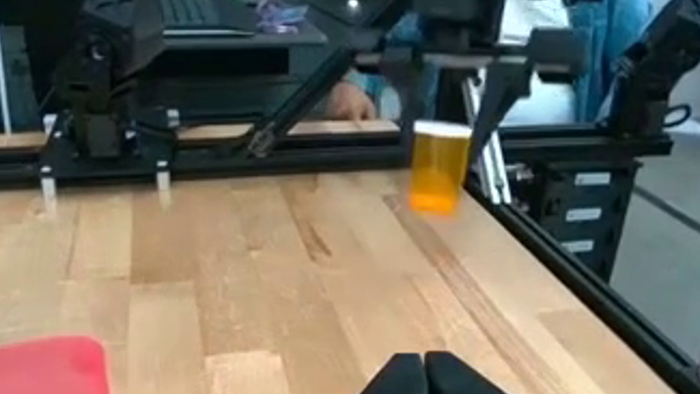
From where this photo was taken, how far away is point (106, 69)? Give it in mm.
649
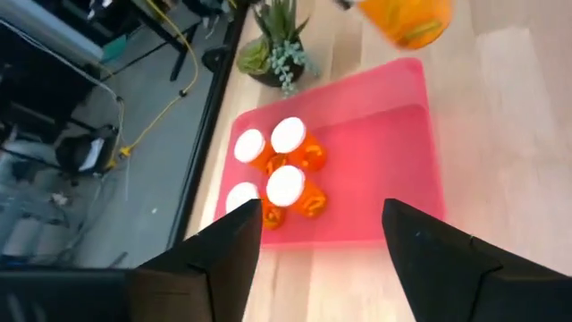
From where this photo was taken, how far away is point (65, 128)? Give it in mm.
2511
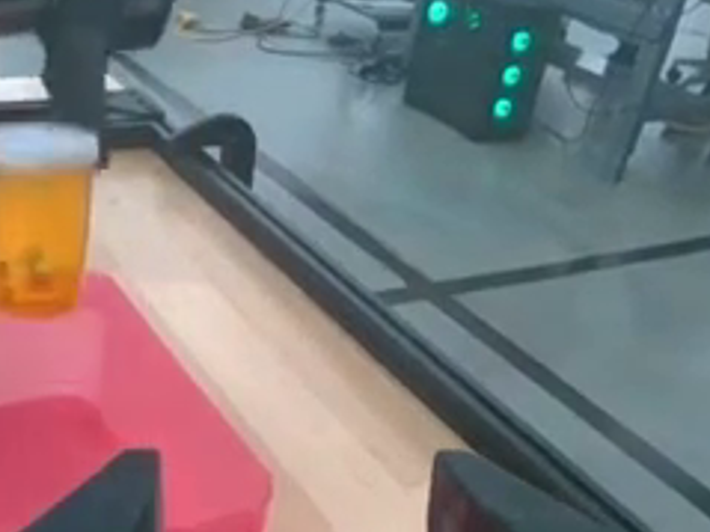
From where this photo was taken, how far away is point (331, 477)? Give it in mm.
455
